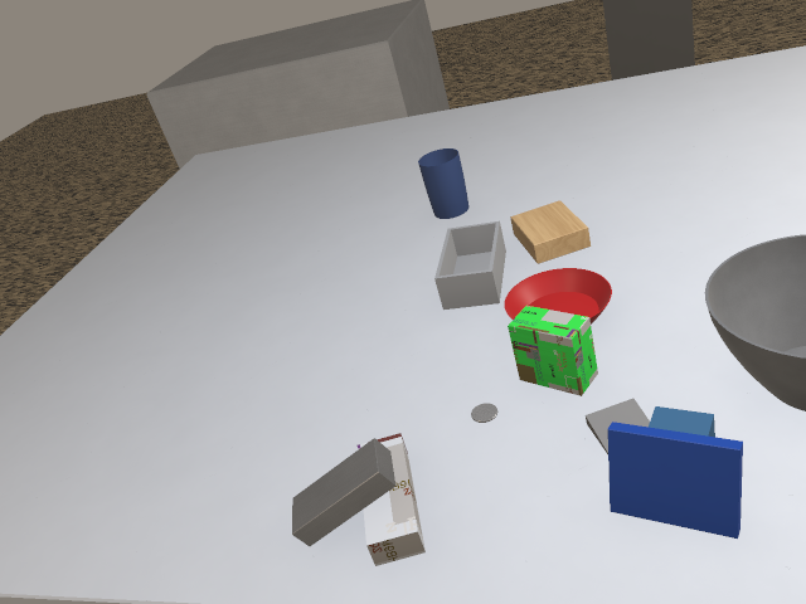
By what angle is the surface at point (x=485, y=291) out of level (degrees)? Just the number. 90
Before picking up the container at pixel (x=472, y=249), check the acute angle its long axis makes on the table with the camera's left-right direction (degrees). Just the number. 80
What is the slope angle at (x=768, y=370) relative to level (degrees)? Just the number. 68
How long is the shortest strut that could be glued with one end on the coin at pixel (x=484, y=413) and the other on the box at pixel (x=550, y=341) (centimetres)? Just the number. 4
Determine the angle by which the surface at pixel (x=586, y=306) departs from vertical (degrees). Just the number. 90
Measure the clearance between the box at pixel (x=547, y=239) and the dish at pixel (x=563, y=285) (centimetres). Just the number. 6
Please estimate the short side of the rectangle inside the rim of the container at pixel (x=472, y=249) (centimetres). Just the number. 6
